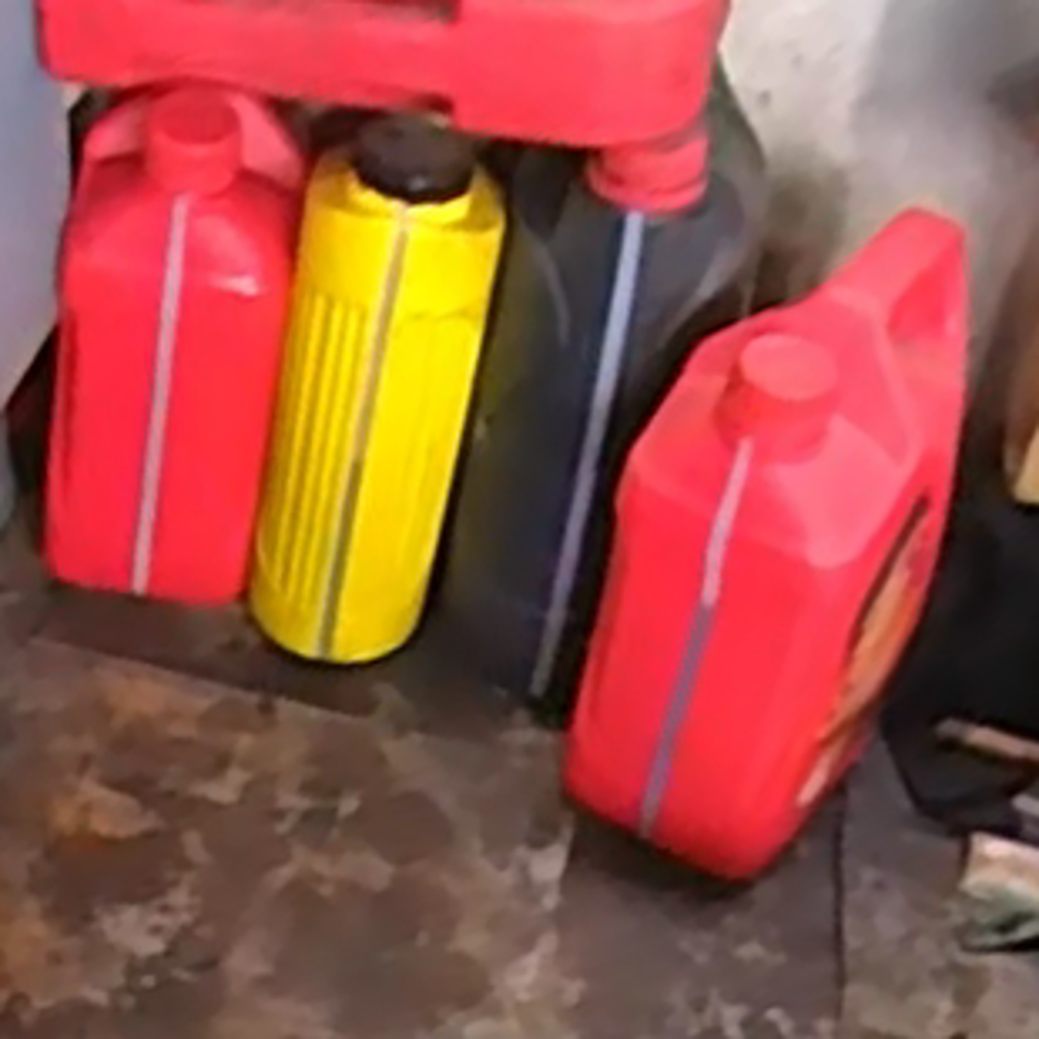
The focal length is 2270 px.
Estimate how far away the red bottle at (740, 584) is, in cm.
106.2
